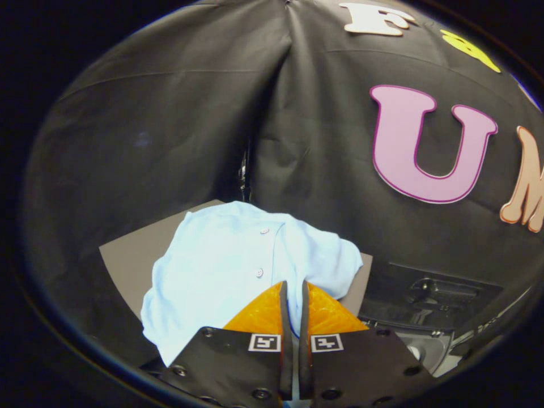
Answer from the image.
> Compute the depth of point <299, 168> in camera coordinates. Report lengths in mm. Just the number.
514
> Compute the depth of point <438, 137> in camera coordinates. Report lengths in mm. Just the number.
267
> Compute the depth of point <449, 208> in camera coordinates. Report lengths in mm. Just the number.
303
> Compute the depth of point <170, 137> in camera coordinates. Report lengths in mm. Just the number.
297
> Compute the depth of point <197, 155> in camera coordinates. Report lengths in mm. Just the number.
372
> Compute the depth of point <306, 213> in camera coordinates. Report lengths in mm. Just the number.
571
